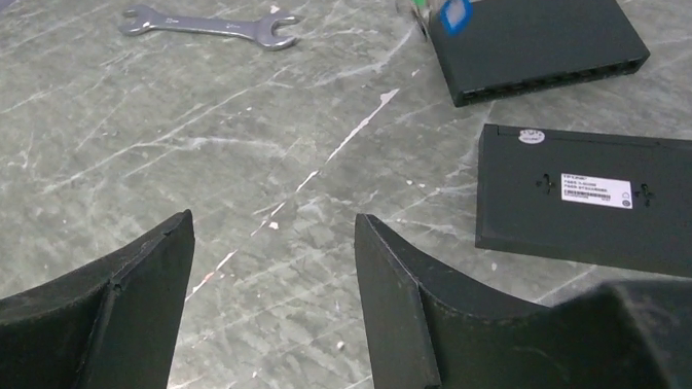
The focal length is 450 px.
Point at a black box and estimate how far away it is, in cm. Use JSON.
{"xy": [636, 221], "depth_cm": 31.2}
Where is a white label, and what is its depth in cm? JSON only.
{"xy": [584, 189], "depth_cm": 32.9}
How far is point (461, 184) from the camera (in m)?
0.374
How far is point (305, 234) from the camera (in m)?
0.379
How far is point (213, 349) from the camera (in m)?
0.350
